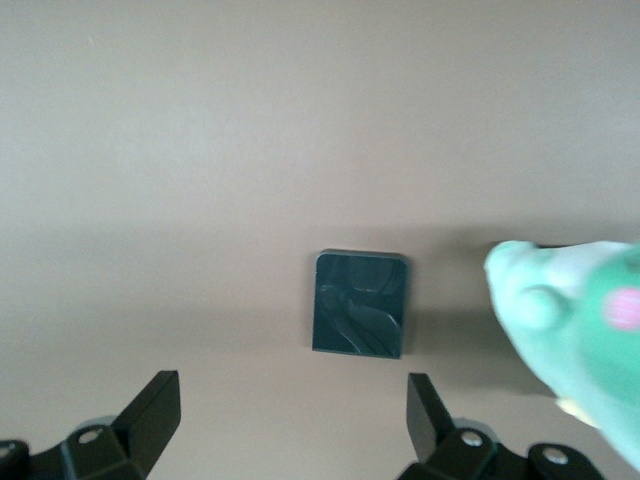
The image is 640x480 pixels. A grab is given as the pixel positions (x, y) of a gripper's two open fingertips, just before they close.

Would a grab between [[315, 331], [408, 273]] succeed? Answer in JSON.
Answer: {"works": false, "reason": "too_narrow"}

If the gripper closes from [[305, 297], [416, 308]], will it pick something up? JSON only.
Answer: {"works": true}

